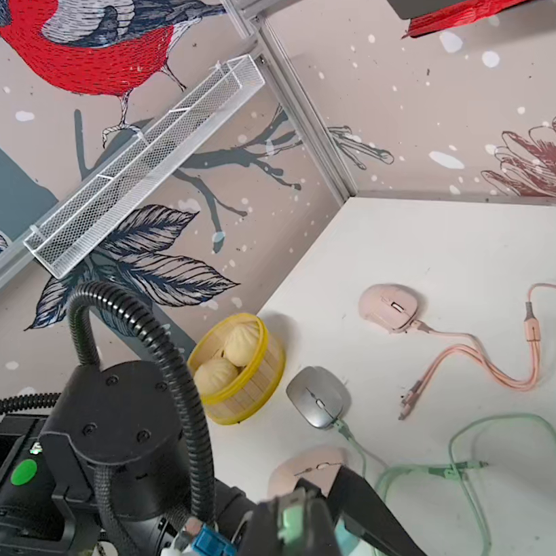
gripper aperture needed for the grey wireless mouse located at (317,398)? About 3.5 in
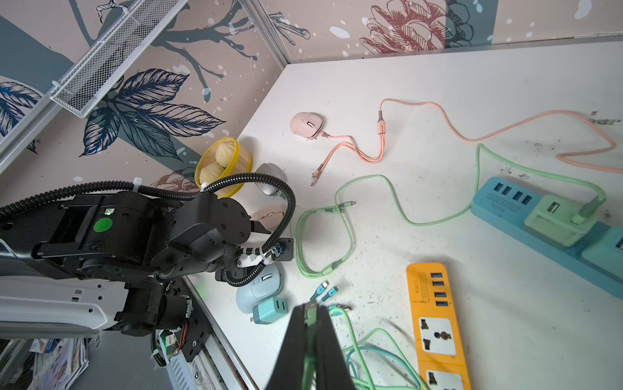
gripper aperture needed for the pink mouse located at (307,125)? About 2.5 in
